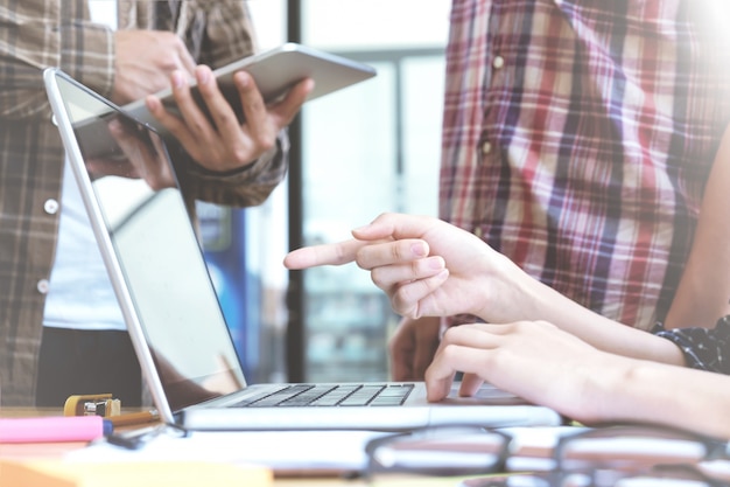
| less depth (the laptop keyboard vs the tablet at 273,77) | the laptop keyboard |
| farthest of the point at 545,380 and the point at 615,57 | the point at 615,57 |
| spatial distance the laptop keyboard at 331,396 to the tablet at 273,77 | 32.8 centimetres |
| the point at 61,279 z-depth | 109.1 centimetres |
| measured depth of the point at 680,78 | 107.8 centimetres |
